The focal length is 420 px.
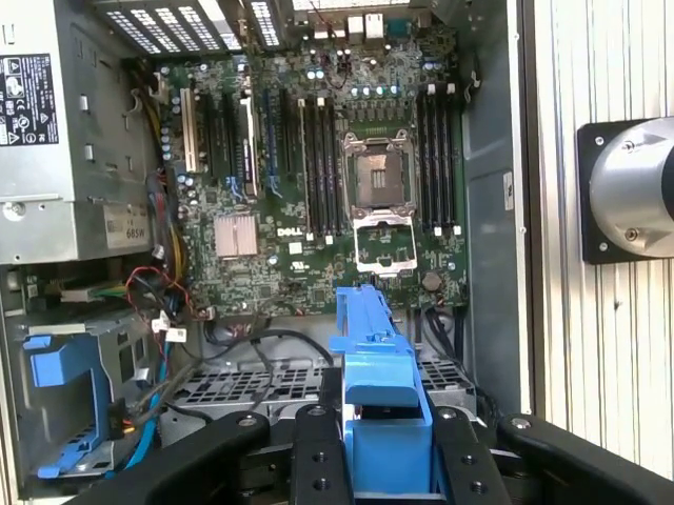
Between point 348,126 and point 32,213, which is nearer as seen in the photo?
point 32,213

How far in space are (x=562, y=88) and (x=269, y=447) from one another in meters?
0.519

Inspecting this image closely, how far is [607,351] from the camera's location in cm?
49.5

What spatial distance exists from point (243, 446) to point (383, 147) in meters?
0.393

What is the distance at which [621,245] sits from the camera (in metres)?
0.469

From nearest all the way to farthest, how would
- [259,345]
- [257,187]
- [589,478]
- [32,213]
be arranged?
[589,478] < [32,213] < [257,187] < [259,345]

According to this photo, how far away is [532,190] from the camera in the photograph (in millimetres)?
307

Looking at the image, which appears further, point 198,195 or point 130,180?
point 198,195

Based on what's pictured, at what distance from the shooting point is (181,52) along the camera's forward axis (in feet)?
1.429

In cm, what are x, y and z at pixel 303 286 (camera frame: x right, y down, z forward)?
(-3.6, 3.2, 46.5)

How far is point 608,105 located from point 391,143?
260 millimetres

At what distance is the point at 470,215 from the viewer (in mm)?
450

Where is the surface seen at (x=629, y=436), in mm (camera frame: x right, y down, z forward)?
(353, 215, 498)

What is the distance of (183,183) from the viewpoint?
17.73 inches

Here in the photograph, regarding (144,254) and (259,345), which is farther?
(259,345)

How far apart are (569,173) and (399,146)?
20.8 cm

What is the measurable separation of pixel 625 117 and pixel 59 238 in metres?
0.586

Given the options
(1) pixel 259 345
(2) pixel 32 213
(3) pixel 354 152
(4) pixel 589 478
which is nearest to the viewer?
(4) pixel 589 478

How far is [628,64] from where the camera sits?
47.1cm

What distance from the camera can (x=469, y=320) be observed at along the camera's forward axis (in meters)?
0.471

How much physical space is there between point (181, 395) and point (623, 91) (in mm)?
591

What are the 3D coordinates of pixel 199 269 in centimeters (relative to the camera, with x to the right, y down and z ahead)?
(-15.2, 1.3, 46.3)

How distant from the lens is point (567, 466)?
0.096m
